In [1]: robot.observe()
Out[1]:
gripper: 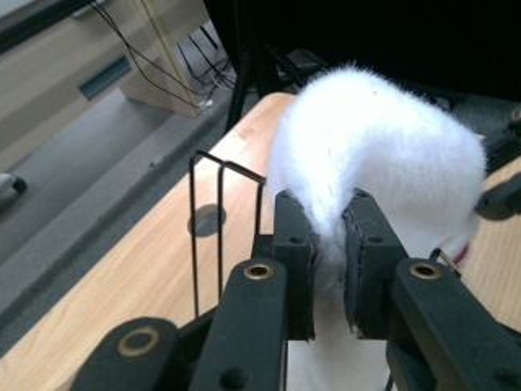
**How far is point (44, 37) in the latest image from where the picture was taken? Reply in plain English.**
1133 mm.

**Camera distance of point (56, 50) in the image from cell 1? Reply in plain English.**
Its depth is about 1169 mm.

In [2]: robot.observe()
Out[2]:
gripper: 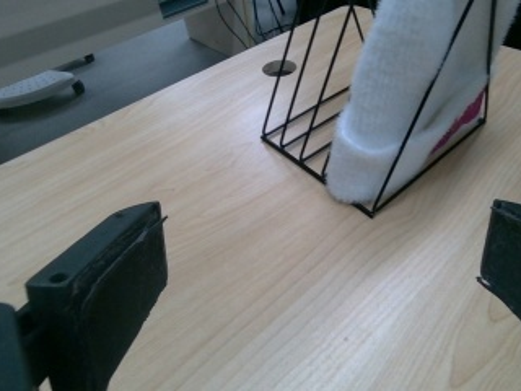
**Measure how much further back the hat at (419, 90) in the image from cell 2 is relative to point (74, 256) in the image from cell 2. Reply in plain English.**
The hat at (419, 90) in the image from cell 2 is farther by 175 mm.

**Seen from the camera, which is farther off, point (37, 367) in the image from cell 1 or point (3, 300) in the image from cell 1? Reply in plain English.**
My answer is point (3, 300) in the image from cell 1.

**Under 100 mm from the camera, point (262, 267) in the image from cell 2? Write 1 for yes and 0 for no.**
0

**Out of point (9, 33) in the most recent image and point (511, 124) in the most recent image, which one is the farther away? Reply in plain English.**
Point (9, 33) in the most recent image is farther.

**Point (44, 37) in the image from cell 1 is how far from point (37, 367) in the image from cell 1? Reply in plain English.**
~1106 mm

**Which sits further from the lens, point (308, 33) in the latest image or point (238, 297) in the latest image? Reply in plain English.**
I'd go with point (308, 33) in the latest image.

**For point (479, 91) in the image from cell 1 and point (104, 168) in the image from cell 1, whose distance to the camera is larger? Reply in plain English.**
Point (104, 168) in the image from cell 1.

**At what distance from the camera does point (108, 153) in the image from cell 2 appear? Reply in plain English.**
The depth is 414 mm.

